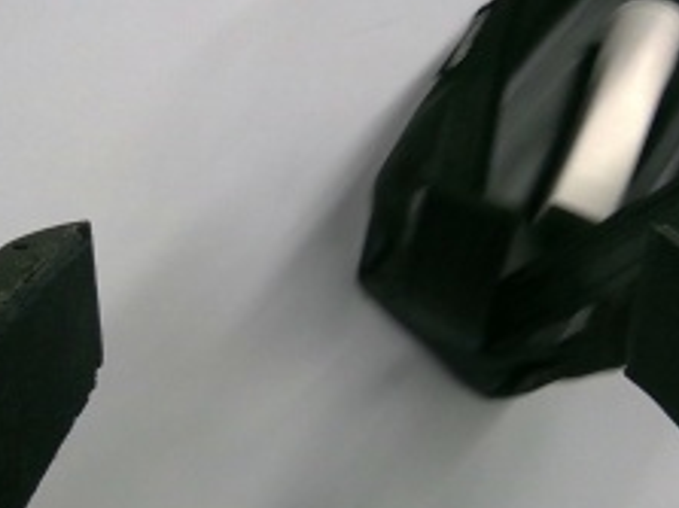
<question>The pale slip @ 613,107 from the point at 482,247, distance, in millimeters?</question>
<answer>114 millimeters</answer>
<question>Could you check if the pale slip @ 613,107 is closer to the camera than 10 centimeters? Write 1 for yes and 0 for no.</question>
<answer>0</answer>
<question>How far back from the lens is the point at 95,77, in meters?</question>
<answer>0.230 meters</answer>
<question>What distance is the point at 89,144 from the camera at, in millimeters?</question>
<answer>219 millimeters</answer>
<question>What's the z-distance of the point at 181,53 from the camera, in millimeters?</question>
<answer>237 millimeters</answer>
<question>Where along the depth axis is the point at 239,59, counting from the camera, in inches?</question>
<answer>9.4 inches</answer>
